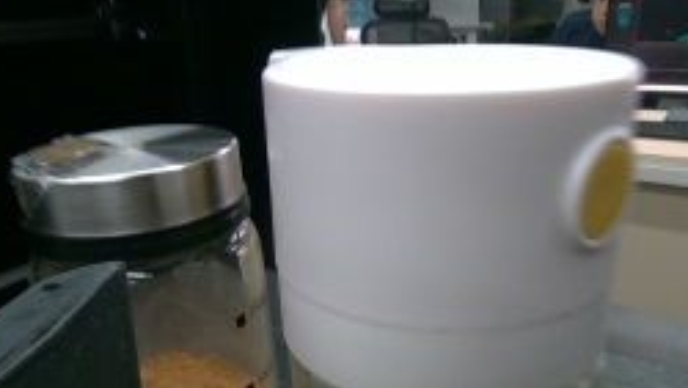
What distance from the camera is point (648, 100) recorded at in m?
1.823

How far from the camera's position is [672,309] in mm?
1499

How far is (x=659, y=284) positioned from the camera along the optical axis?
4.942 feet

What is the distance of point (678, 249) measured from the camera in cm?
145.7

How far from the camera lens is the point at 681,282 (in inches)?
57.91
